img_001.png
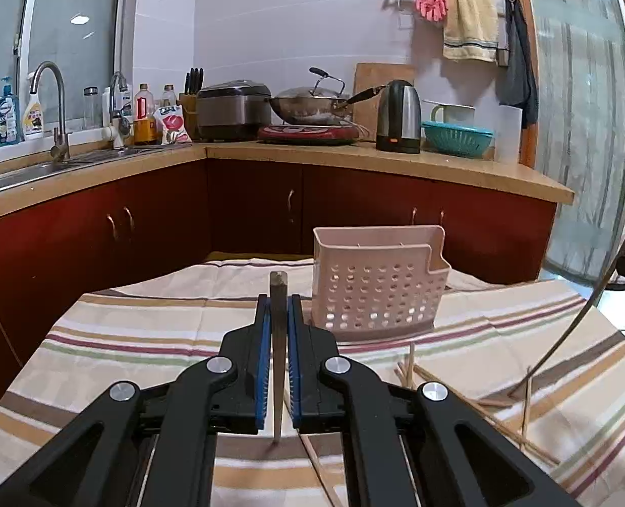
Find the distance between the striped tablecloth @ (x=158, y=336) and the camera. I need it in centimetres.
~38.6 cm
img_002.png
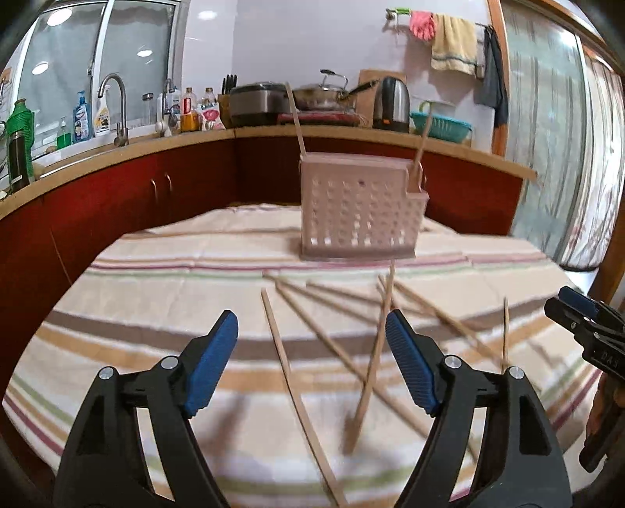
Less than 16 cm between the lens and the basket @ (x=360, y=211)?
no
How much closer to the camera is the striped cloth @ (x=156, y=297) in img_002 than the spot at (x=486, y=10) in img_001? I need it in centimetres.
54.2 cm
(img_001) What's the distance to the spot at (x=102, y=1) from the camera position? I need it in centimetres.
~89.9 cm
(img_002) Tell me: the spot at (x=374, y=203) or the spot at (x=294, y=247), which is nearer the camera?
the spot at (x=374, y=203)
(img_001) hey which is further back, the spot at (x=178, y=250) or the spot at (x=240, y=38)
the spot at (x=240, y=38)
